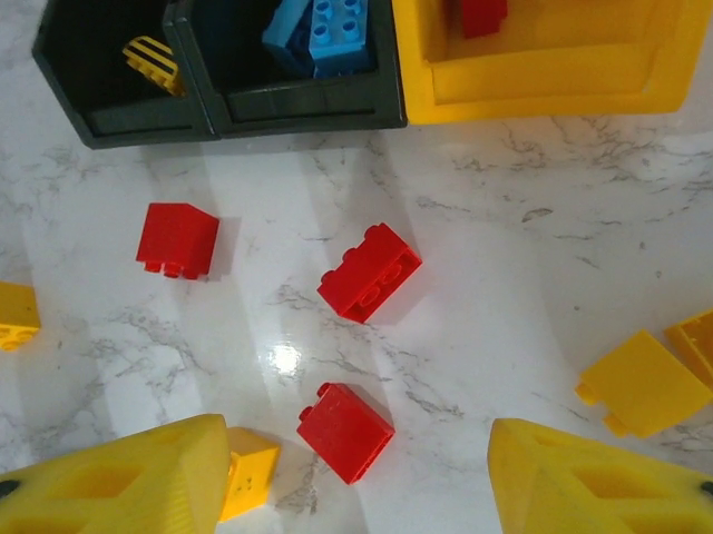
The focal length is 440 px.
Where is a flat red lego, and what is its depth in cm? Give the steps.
Pixel: (345, 433)
Endpoints: (314, 405), (374, 459)
Apparent size = √((374 − 314)² + (459 − 405)²) = 81 px
Real size ≈ 4.0 cm
Depth = focal length × real size ÷ apparent size = 440 × 4.0 ÷ 81 = 21.7 cm
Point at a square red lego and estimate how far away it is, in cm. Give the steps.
Pixel: (178, 238)
Endpoints: (143, 231), (214, 249)
Apparent size = √((214 − 143)² + (249 − 231)²) = 73 px
Real size ≈ 4.4 cm
Depth = focal length × real size ÷ apparent size = 440 × 4.4 ÷ 73 = 26.5 cm
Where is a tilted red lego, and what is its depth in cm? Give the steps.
Pixel: (369, 273)
Endpoints: (333, 308), (402, 239)
Apparent size = √((402 − 333)² + (308 − 239)²) = 98 px
Real size ≈ 4.7 cm
Depth = focal length × real size ÷ apparent size = 440 × 4.7 ÷ 98 = 21.1 cm
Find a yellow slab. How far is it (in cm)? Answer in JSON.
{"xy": [642, 385], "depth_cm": 16.6}
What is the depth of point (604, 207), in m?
0.209
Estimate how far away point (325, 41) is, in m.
0.233
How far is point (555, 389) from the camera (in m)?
0.199
